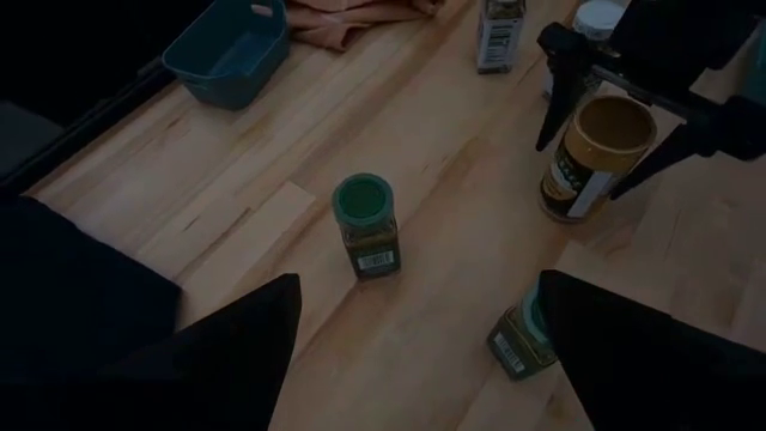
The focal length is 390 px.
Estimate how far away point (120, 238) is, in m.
0.41
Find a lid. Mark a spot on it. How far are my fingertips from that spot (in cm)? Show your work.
Where the fingertips would meet: at (421, 286), depth ~ 11.0 cm
Lid: at (363, 196), depth ~ 28.4 cm
Ahead = object depth - fingertip depth = 28.4 - 11.0 = 17.4 cm
Right of the fingertips ~ -2.6 cm
Down from the fingertips ~ -3.5 cm
Distance = sqrt(ahead**2 + right**2 + down**2) = sqrt(17.4**2 + (-2.6)**2 + (-3.5)**2) = 17.9 cm
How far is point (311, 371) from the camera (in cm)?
32.9
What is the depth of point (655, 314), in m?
0.08
